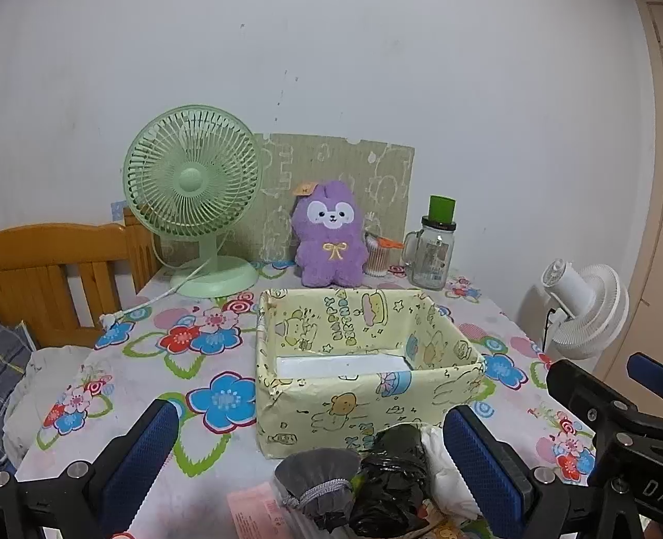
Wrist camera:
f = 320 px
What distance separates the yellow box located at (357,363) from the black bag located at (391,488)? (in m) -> 0.202 metres.
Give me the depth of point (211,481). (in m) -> 0.213 metres.
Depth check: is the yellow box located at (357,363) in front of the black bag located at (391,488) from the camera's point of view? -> No.
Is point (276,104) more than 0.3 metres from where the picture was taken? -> Yes.
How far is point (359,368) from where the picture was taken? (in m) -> 0.366 metres.
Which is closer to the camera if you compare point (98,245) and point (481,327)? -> Point (481,327).
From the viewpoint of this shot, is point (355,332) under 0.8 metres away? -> Yes.
